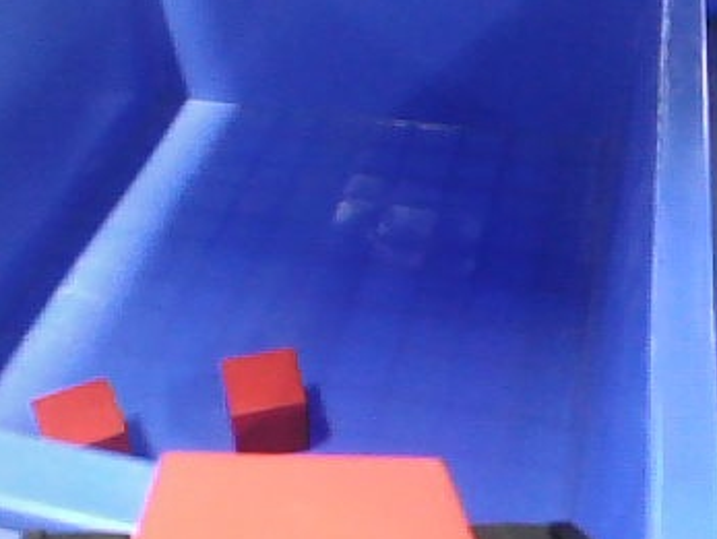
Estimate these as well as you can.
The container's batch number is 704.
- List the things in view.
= Three red blocks, a blue bin, dark gripper parts
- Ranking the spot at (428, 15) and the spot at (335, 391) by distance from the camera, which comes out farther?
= spot at (428, 15)
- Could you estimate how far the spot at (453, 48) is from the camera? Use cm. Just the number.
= 66.9
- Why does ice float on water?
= Ice floats because it is less dense than liquid water.
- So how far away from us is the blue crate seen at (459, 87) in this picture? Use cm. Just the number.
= 68.3
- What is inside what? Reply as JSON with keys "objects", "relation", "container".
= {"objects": "two red blocks", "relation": "in", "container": "blue bin"}
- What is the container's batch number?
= Batch number 704
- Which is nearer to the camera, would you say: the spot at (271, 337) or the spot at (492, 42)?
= spot at (271, 337)
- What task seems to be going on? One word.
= Picking
